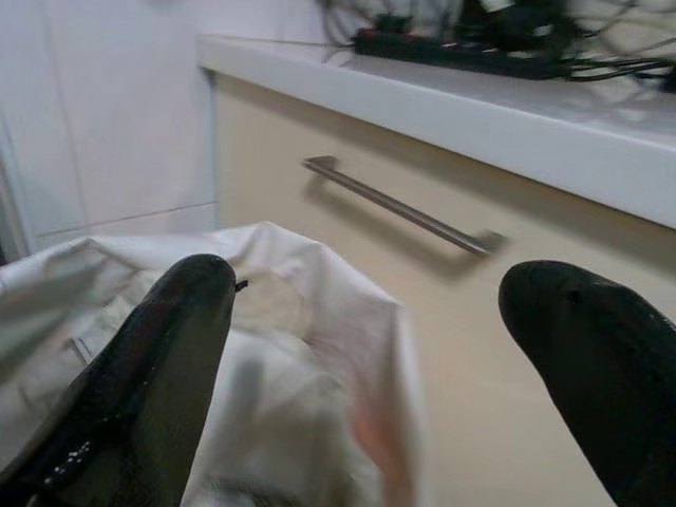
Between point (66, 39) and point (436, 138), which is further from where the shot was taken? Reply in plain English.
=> Checking point (436, 138) against point (66, 39), the farther from the camera turns out to be point (66, 39).
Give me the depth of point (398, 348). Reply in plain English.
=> From where the picture was taken, point (398, 348) is about 289 mm away.
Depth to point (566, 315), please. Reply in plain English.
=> The picture puts point (566, 315) at a depth of 80 mm.
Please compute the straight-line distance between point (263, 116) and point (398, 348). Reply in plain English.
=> Going straight from point (263, 116) to point (398, 348) covers 267 mm.
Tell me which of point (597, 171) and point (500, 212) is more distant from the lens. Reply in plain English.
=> Of point (597, 171) and point (500, 212), the camera is farther from point (500, 212).
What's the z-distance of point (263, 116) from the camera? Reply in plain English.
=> The depth of point (263, 116) is 425 mm.
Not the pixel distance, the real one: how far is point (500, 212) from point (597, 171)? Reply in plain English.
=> The vector from point (500, 212) to point (597, 171) has a length of 54 mm.
